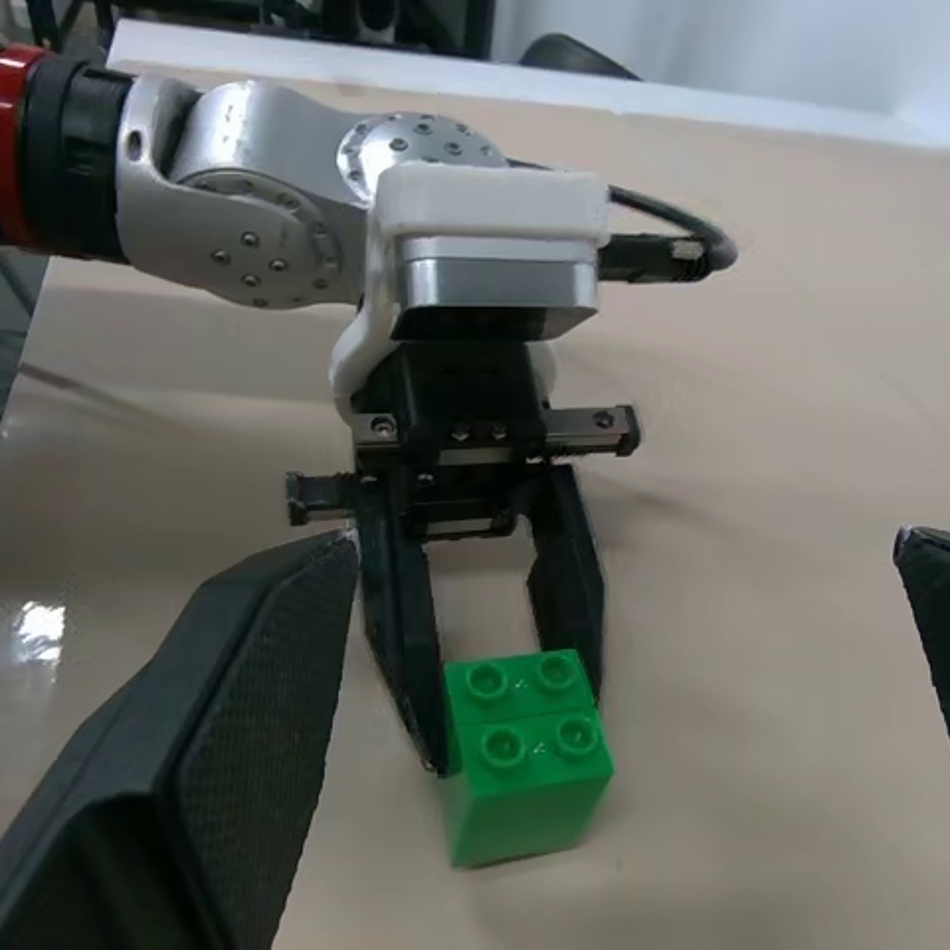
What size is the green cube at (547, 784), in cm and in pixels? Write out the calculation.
Actual size: about 3.9 cm
Opposite edges: (446, 799), (610, 775)
Size in pixels = sqrt((610 - 446)^2 + (799 - 775)^2) = 166 px
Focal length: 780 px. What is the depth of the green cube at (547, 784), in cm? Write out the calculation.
Depth = focal length * actual size / size in pixels = 780 * 3.9 / 166 = 18.3 cm
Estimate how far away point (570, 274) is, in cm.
16.9
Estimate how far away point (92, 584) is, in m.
0.231
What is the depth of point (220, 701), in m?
0.063
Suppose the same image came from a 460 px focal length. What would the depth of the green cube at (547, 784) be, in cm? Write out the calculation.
Depth = focal length * actual size / size in pixels = 460 * 3.9 / 166 = 10.8 cm
